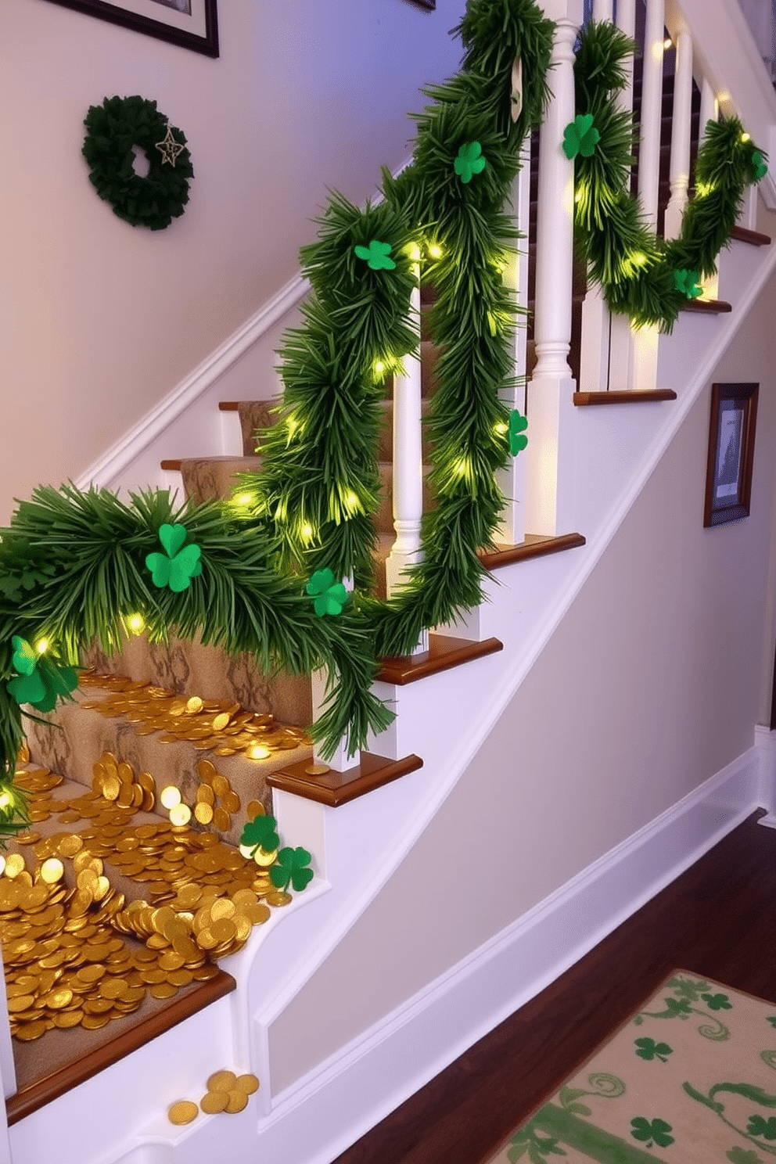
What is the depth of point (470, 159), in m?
1.506
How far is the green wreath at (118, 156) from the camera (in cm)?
224.0
